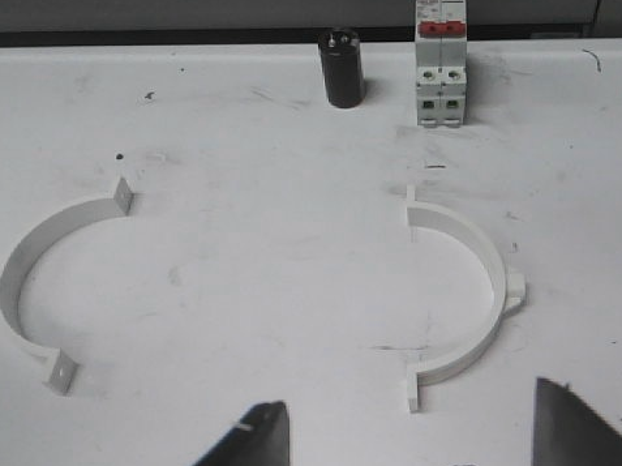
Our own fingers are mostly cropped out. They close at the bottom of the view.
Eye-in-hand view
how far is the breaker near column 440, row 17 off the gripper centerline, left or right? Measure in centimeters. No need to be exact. 2 cm right, more or less.
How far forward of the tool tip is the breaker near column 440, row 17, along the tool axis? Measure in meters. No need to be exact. Around 0.37 m to go.
